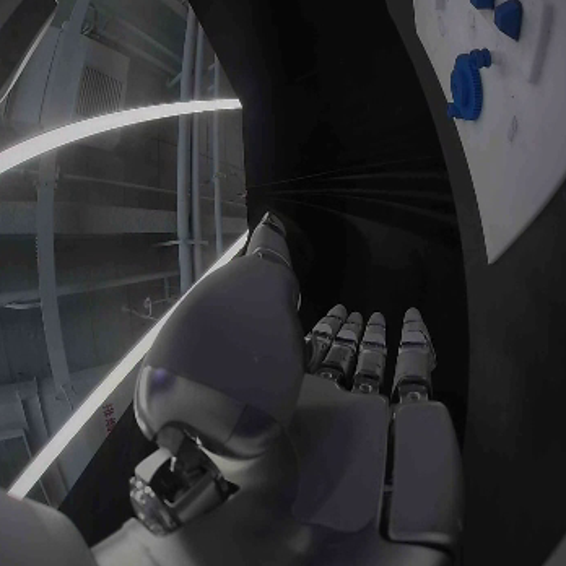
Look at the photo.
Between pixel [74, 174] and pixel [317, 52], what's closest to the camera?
Pixel [317, 52].
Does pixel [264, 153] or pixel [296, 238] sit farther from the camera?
Pixel [264, 153].
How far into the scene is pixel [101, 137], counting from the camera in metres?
1.46 meters.
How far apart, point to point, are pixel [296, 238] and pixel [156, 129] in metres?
1.93 meters.
